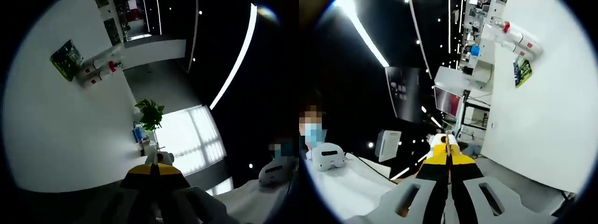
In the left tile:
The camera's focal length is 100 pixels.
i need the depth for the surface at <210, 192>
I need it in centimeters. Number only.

175.5

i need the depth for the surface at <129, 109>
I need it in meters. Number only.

1.022

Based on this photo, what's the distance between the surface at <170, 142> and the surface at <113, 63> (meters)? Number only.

2.343

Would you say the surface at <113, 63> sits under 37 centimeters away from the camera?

yes

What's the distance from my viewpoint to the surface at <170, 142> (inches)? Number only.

94.9

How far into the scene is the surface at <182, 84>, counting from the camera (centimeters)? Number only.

298.6

